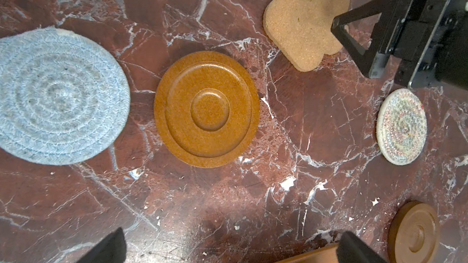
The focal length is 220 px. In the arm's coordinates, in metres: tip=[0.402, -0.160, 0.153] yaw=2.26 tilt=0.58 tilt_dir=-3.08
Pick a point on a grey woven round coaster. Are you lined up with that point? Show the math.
Grey woven round coaster: pixel (49, 92)
Where the gripper would land: (177, 170)
Error right in the picture ≈ -0.104 m
Error up in the picture ≈ 0.070 m
Picture right, in the arm's axes = (cos(yaw), sin(yaw)) = (cos(2.26), sin(2.26)) = (-0.636, 0.772)
Picture up, in the arm's axes = (-sin(yaw), cos(yaw)) = (-0.772, -0.636)
Move = error right × picture right + error up × picture up = -0.104 × (-0.636, 0.772) + 0.070 × (-0.772, -0.636) = (0.012, -0.125) m
New position = tip + move = (0.402, -0.160) + (0.012, -0.125) = (0.414, -0.285) m
Length of the move = √(0.012² + (-0.125)²) = 0.126 m
Lined up (within 0.02 m)? 0.126 ≥ 0.02, so no
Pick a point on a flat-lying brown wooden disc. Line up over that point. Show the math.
Flat-lying brown wooden disc: pixel (206, 98)
Where the gripper would land: (177, 170)
Error right in the picture ≈ 0.027 m
Error up in the picture ≈ 0.069 m
Picture right, in the arm's axes = (cos(yaw), sin(yaw)) = (cos(2.26), sin(2.26)) = (-0.636, 0.772)
Picture up, in the arm's axes = (-sin(yaw), cos(yaw)) = (-0.772, -0.636)
Move = error right × picture right + error up × picture up = 0.027 × (-0.636, 0.772) + 0.069 × (-0.772, -0.636) = (-0.070, -0.023) m
New position = tip + move = (0.402, -0.160) + (-0.070, -0.023) = (0.332, -0.183) m
Length of the move = √((-0.070)² + (-0.023)²) = 0.074 m
Lined up already (within 0.02 m)? 0.074 ≥ 0.02, so no
